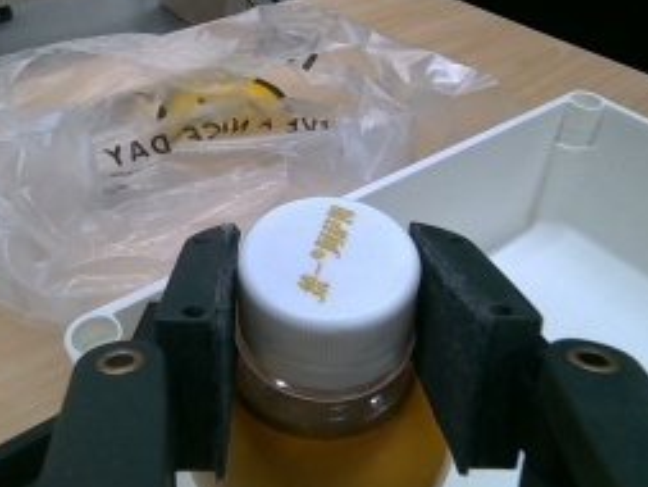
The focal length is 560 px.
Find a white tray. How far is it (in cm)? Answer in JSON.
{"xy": [644, 234], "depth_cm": 30.0}
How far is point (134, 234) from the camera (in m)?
0.212
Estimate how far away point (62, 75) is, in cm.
34.7
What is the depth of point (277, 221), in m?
0.099
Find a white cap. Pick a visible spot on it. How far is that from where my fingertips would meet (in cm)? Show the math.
Where the fingertips would meet: at (314, 275), depth ≈ 11.4 cm
White cap: at (329, 255), depth ≈ 9.1 cm
Ahead = object depth - fingertip depth = 9.1 - 11.4 = -2.3 cm
Right of the fingertips ≈ 0.1 cm
Down from the fingertips ≈ -0.5 cm
Distance = sqrt(ahead^2 + right^2 + down^2) = sqrt((-2.3)^2 + 0.1^2 + (-0.5)^2) = 2.4 cm
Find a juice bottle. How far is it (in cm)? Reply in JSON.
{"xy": [339, 462], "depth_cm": 8.9}
